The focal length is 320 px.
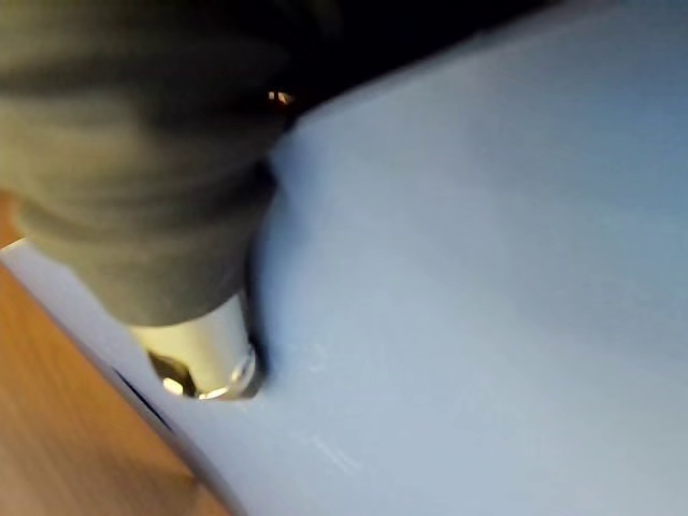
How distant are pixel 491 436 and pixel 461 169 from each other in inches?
2.55

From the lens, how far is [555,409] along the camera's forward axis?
0.218 feet

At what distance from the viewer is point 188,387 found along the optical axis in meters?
0.101

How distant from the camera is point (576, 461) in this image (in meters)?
0.088

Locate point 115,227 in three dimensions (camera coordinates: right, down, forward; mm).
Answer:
(-40, -8, 59)

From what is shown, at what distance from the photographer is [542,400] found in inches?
2.62

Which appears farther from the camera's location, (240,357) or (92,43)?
(240,357)

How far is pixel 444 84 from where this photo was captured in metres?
0.065

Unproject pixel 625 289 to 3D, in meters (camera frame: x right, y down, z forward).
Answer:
(0.061, 0.004, 0.068)

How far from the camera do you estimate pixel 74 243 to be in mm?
63

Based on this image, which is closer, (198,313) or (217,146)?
(217,146)

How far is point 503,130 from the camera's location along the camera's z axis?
0.210ft

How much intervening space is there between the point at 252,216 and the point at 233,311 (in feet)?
0.119

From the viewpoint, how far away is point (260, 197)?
2.49 inches

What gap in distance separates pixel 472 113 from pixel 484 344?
0.047m

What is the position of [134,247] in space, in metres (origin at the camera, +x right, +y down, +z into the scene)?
(-0.038, -0.004, 0.063)

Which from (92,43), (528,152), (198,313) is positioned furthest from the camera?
(198,313)

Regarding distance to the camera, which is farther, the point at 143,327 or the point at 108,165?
the point at 143,327

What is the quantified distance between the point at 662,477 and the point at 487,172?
0.098 meters

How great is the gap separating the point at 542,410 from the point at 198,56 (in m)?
0.090

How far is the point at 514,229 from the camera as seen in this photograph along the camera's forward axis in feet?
0.239

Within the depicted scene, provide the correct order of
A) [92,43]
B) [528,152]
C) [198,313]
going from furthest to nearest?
[198,313] > [528,152] > [92,43]
